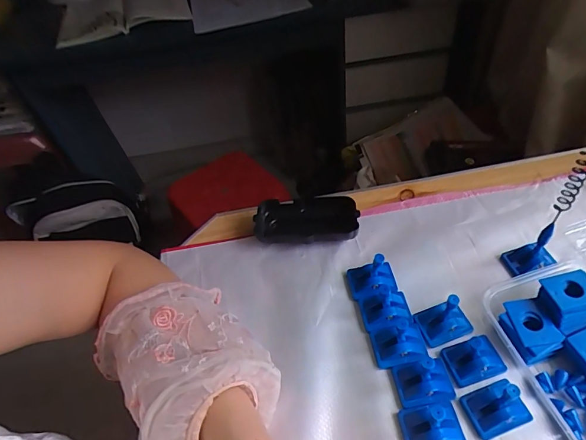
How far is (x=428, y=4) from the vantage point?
39.72 inches

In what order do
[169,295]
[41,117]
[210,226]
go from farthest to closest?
[41,117] > [210,226] > [169,295]

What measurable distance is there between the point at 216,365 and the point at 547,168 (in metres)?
0.44

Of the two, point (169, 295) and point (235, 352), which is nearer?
point (235, 352)

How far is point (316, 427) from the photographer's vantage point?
0.32m

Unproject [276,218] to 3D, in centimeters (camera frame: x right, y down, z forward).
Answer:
(-1.9, -0.2, 46.0)

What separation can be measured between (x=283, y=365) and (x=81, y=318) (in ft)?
0.56

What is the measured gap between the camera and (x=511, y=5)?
1.01 m

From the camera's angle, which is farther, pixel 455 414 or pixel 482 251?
pixel 482 251

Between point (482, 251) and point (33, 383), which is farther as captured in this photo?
point (33, 383)

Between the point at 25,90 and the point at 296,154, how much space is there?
93.7 cm

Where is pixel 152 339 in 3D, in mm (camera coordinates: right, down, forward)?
(-103, 88, 300)

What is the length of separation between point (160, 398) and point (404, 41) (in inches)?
42.55

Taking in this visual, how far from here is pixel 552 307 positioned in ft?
1.13

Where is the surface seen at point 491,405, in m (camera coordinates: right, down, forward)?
(0.152, 0.142, 0.303)

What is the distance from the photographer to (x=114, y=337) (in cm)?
32.9

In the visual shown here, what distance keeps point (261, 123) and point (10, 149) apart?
80.5 centimetres

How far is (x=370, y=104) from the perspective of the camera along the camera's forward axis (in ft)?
4.00

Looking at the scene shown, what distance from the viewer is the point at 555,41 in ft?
2.43

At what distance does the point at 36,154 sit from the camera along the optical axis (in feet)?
4.15

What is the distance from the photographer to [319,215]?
45.1cm

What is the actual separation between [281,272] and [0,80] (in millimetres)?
1103

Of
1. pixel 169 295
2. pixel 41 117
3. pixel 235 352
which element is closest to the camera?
pixel 235 352
